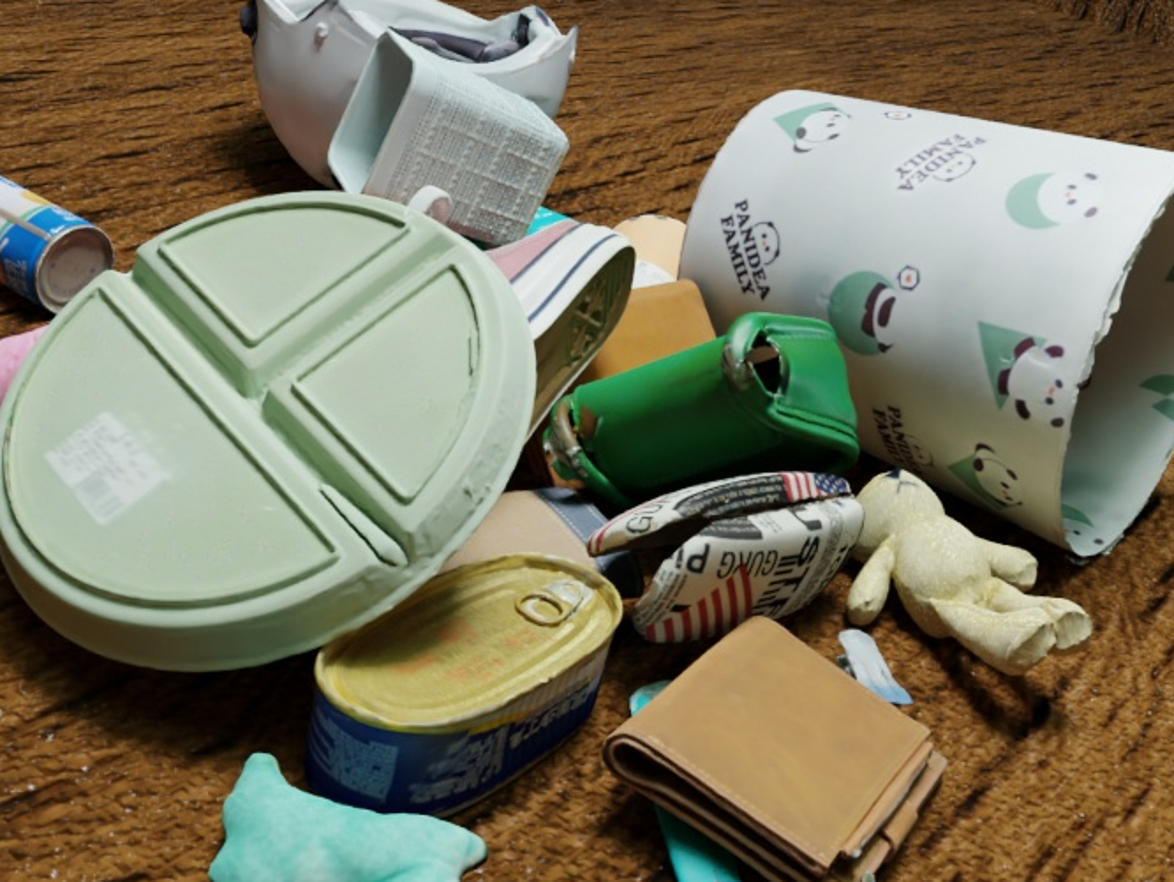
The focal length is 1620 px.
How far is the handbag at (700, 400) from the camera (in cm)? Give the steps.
Edges: (540, 438), (848, 382)
Physical span ≈ 14.9 cm
Span in pixels = √((848 - 540)² + (438 - 382)²) = 313 px
Distance from the camera = focal length × physical span / span in pixels = 1620 × 14.9 / 313 = 77.1 cm
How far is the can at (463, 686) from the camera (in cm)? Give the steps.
Edges: (309, 786), (617, 592)
Physical span ≈ 14.1 cm
Span in pixels = √((617 - 309)² + (786 - 592)²) = 364 px
Distance from the camera = focal length × physical span / span in pixels = 1620 × 14.1 / 364 = 62.8 cm
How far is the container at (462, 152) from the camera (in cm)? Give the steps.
Edges: (347, 104), (546, 196)
Physical span ≈ 13.2 cm
Span in pixels = √((546 - 347)² + (196 - 104)²) = 219 px
Distance from the camera = focal length × physical span / span in pixels = 1620 × 13.2 / 219 = 97.6 cm
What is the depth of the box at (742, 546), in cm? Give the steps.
Edges: (588, 551), (845, 479)
Physical span ≈ 12.1 cm
Span in pixels = √((845 - 588)² + (551 - 479)²) = 267 px
Distance from the camera = focal length × physical span / span in pixels = 1620 × 12.1 / 267 = 73.4 cm
